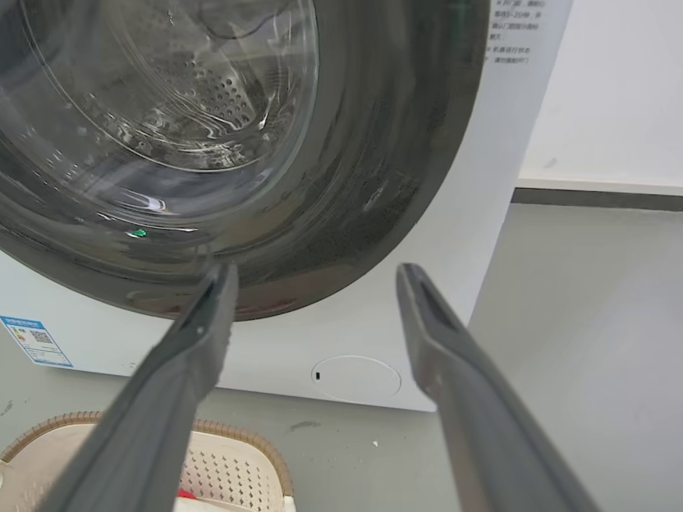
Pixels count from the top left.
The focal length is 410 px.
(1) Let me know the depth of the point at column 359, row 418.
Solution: Close to 0.576 meters.
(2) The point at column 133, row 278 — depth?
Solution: Around 0.389 meters.
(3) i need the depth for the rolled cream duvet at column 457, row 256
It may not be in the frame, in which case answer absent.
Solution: absent
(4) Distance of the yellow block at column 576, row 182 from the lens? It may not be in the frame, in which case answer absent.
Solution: absent
